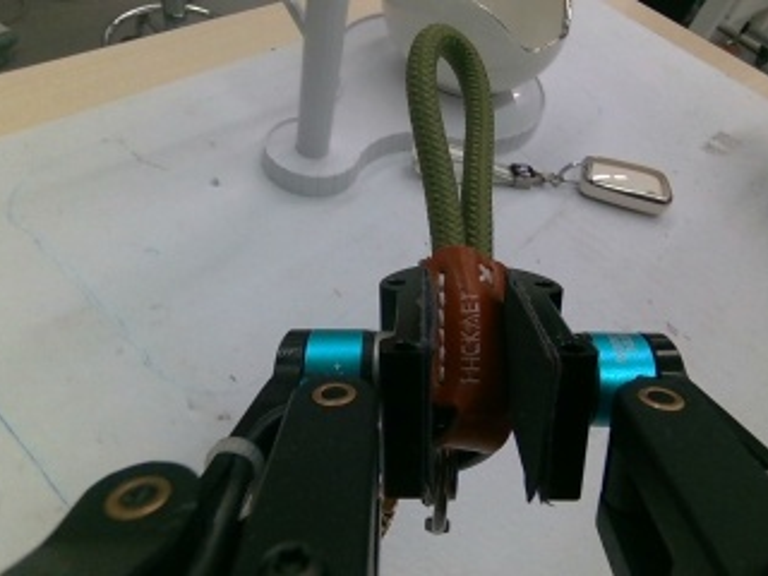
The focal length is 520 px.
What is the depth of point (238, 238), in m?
0.277
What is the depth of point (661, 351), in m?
0.083
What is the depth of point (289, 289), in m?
0.265
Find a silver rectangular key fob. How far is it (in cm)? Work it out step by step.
Position in the image: (622, 183)
Opposite edges: (581, 174), (670, 196)
Size in pixels = √((670 − 581)² + (196 − 174)²) = 92 px
Physical size ≈ 6.8 cm
Distance = focal length × physical size / size in pixels = 520 × 6.8 / 92 = 38.4 cm
